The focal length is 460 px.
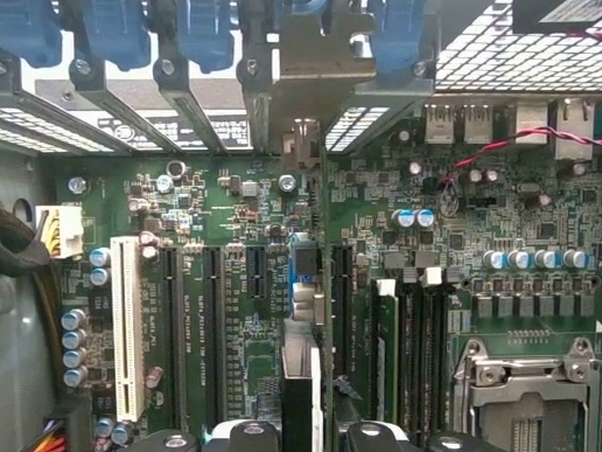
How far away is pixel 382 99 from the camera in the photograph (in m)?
0.121

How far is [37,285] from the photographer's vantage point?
0.203m

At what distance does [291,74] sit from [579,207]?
189mm

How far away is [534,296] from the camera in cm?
23.1

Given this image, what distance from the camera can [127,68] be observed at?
107 millimetres

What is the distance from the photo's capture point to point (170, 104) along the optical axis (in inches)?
4.94

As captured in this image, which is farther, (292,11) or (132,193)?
(132,193)

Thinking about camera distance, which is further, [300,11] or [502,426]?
[502,426]

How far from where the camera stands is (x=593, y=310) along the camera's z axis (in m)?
0.230

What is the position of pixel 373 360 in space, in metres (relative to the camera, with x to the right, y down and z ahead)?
(0.036, 0.066, 0.223)

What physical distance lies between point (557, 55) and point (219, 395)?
0.194 metres

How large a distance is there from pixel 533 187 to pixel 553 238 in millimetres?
28

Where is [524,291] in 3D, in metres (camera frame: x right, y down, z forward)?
(0.111, 0.033, 0.231)

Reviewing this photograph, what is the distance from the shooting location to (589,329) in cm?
23.4

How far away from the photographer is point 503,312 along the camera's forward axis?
0.732 feet

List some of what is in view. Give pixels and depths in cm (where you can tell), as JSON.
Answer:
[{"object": "gpu", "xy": [302, 403]}, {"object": "CPU socket", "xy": [522, 403], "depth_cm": 22.9}]

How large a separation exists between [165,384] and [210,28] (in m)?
0.174

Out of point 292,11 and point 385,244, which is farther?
point 385,244
